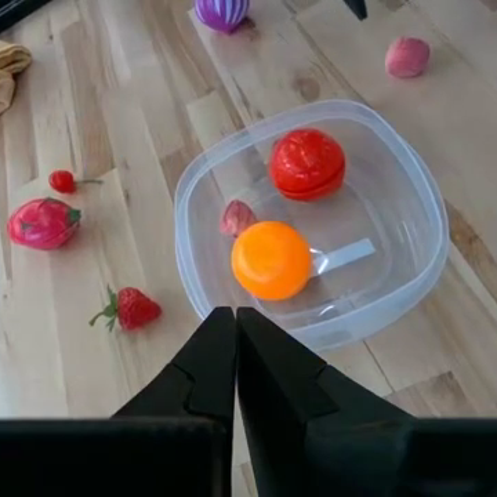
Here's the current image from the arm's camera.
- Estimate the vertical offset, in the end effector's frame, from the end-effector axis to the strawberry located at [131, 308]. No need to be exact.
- 10 cm down
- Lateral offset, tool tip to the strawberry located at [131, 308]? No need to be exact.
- 6 cm left
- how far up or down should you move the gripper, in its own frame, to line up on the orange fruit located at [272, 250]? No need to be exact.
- 4 cm down
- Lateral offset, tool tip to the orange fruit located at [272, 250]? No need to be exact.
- 4 cm right
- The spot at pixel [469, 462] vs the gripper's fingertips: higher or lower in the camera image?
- lower
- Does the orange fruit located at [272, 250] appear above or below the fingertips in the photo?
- above
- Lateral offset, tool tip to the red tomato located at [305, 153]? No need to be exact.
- 6 cm right
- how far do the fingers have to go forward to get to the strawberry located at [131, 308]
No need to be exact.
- 21 cm
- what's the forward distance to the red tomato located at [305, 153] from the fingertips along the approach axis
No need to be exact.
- 22 cm
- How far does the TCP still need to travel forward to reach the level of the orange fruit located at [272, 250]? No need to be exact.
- 18 cm
